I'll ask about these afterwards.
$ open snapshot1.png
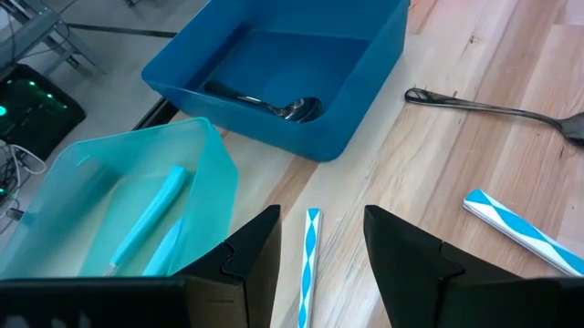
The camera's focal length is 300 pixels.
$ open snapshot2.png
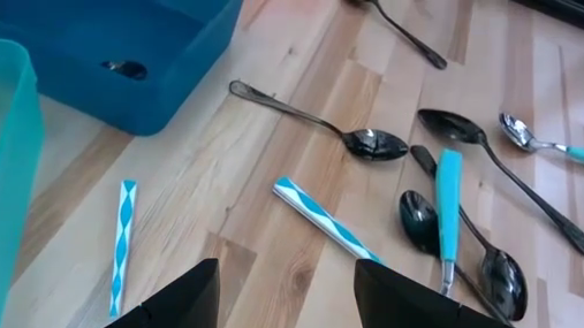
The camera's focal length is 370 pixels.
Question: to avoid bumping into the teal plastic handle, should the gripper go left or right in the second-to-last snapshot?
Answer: right

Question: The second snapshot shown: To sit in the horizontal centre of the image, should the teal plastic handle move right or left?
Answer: left

